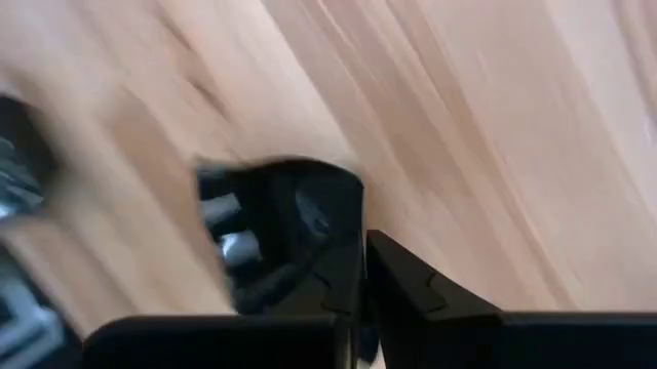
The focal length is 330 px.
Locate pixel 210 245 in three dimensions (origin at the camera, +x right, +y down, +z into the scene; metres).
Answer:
(-0.076, 0.037, 0.206)

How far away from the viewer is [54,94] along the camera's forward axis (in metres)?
0.208

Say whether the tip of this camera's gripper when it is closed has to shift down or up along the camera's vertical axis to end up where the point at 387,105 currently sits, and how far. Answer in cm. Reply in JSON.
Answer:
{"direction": "up", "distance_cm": 5.3}

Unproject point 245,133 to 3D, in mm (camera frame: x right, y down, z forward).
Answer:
(-45, -26, 171)

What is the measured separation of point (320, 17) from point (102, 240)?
0.728 feet

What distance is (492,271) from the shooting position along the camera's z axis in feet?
0.498

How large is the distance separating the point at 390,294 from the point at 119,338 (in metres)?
0.055

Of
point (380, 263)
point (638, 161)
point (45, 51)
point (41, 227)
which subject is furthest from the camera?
point (41, 227)

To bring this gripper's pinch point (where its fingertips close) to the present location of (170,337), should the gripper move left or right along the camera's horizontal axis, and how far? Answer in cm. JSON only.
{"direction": "left", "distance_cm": 2.8}

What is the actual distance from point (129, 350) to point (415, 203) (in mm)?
132

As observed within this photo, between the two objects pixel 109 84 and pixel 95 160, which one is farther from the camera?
pixel 95 160

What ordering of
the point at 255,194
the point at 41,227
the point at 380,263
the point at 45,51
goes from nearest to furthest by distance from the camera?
the point at 380,263 → the point at 255,194 → the point at 45,51 → the point at 41,227

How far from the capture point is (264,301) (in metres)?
0.190

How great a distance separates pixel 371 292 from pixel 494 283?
0.286ft

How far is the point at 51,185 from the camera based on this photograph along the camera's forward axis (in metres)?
0.221

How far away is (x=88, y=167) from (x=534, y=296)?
271 millimetres

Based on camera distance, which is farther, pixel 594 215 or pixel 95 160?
pixel 95 160

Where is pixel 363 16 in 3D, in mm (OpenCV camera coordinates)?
(12, -68, 135)

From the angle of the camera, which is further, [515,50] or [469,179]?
[469,179]

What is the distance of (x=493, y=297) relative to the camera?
0.156 meters

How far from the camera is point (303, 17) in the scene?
14.3cm

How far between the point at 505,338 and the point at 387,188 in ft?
0.397

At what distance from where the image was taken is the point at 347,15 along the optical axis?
137mm

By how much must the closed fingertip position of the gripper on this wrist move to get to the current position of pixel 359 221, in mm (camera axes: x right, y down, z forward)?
(2, -1, 52)

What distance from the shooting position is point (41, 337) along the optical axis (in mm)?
311

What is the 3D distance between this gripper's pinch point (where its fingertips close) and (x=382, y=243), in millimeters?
17

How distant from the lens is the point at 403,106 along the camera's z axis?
5.56 inches
